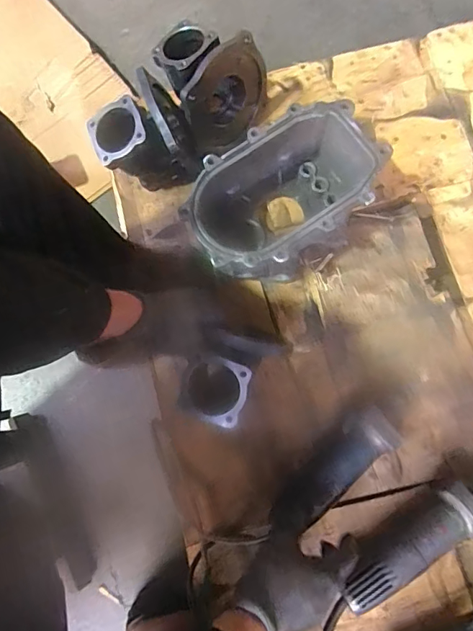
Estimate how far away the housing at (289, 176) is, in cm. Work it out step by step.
Opposite edges: (204, 251), (376, 142)
Real size: about 29.0 cm
Size in the image = sqrt((376 - 204)^2 + (251 - 142)^2) = 204 px
Focal length: about 460 px
Distance = focal length * real size / size in the image = 460 * 29.0 / 204 = 65.4 cm
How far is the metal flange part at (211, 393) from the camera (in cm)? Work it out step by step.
Opposite edges: (181, 377), (246, 401)
Real size: about 8.2 cm
Size in the image = sqrt((246 - 181)^2 + (401 - 377)^2) = 69 px
Distance = focal length * real size / size in the image = 460 * 8.2 / 69 = 54.7 cm
